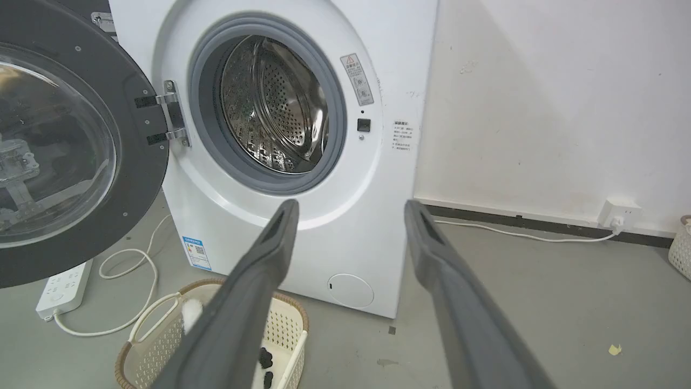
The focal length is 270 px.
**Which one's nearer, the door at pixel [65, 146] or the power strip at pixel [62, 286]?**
door

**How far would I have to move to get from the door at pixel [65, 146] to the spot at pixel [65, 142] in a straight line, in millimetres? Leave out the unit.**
5

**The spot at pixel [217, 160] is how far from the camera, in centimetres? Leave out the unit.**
58.5

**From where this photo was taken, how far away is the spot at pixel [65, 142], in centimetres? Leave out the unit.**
39.1

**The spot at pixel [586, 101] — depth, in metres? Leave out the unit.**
0.754

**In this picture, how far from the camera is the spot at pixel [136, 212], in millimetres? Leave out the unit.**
532

